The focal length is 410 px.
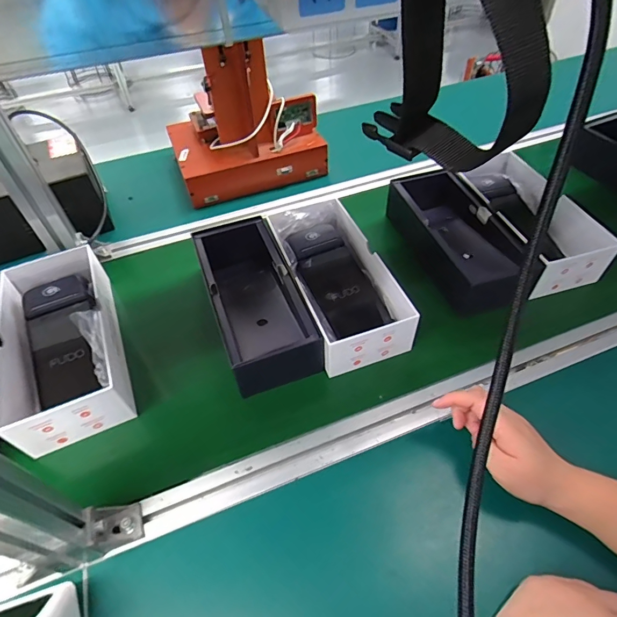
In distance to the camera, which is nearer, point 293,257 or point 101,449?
point 101,449

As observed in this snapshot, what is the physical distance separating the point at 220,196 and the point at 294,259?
0.26 m

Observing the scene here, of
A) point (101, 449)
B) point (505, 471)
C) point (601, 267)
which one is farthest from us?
point (601, 267)

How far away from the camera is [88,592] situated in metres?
0.38

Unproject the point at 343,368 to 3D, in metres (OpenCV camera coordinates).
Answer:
(0.044, 0.076, 0.516)

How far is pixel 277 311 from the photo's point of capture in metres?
0.55

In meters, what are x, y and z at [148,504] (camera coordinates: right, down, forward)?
(-0.166, 0.204, 0.427)

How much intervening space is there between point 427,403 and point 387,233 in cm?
34.5

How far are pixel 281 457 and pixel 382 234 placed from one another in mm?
450

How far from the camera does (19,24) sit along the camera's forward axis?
61.8cm

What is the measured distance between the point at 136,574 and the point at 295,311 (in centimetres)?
32.2

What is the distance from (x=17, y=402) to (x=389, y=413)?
1.402 feet

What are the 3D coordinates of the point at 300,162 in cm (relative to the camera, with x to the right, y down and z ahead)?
(-1.4, -27.1, 76.0)

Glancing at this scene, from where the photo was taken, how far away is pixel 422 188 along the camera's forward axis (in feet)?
2.24

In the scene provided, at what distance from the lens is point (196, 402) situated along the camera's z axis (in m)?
0.51

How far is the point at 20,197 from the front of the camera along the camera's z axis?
1.837 feet

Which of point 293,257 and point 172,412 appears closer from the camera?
point 172,412

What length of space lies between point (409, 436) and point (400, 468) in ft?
0.12

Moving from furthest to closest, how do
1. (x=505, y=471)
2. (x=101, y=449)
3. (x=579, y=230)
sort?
(x=579, y=230), (x=101, y=449), (x=505, y=471)

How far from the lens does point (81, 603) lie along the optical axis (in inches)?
14.51

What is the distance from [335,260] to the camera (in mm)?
1029

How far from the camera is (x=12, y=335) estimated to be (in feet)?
1.70

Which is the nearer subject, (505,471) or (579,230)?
(505,471)
